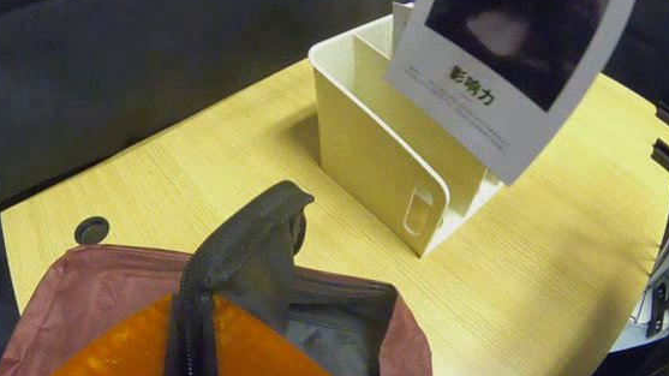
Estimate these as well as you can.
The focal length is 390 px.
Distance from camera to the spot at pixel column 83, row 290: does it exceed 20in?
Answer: No.
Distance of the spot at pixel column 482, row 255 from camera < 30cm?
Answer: No.
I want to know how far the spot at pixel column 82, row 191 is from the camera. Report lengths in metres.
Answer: Around 0.513m.
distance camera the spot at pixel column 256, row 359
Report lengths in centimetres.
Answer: I'd say 10.2cm.
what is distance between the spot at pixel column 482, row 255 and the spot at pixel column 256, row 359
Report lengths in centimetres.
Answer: I get 43.1cm.
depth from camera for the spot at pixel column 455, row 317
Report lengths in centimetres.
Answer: Looks like 41.7cm.
